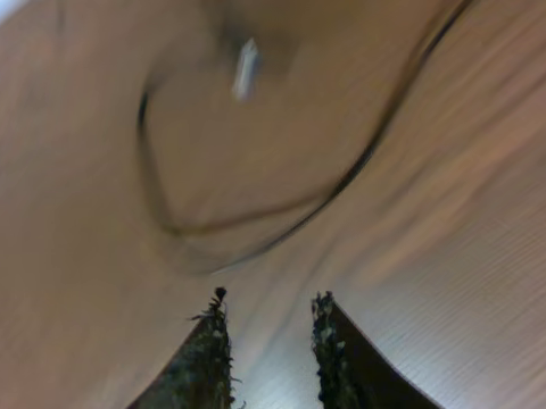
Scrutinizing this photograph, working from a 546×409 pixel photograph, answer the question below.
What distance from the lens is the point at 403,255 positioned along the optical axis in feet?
0.922

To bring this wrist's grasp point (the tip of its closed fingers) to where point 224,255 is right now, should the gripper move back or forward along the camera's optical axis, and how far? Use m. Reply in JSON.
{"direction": "forward", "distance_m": 0.196}

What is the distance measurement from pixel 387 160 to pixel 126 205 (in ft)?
0.682

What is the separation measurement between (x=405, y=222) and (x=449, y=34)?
0.468 feet

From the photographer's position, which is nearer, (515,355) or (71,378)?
(515,355)

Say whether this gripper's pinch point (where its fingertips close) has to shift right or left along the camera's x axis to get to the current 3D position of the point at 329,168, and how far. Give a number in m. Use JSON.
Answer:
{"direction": "right", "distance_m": 0.046}

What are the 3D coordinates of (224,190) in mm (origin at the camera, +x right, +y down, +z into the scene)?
(-38, -11, 290)

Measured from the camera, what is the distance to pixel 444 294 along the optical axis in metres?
0.280

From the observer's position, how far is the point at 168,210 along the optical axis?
0.962 feet

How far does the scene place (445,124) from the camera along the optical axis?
27.7 cm

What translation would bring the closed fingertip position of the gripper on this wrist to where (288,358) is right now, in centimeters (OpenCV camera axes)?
(1.6, 8.6, 19.4)

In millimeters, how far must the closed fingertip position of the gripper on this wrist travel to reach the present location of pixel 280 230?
193

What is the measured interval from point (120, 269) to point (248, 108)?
167 mm

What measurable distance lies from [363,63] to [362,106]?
33 mm

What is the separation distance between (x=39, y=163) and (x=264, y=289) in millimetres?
214

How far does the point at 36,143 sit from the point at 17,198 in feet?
0.162

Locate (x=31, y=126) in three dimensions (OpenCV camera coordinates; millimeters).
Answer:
(-203, -65, 300)

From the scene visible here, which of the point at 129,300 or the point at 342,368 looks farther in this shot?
the point at 129,300

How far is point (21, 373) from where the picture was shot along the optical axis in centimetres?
30.5

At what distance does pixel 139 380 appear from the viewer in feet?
0.978

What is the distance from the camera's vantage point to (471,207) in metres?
0.277

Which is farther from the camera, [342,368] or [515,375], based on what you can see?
[515,375]

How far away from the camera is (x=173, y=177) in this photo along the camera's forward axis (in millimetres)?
292

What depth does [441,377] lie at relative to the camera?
28.2 centimetres

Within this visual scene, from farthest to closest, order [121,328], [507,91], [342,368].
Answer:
[121,328] → [507,91] → [342,368]

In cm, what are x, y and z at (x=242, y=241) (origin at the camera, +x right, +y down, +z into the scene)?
(-2.4, 2.9, 29.0)

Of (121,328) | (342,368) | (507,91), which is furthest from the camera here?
(121,328)
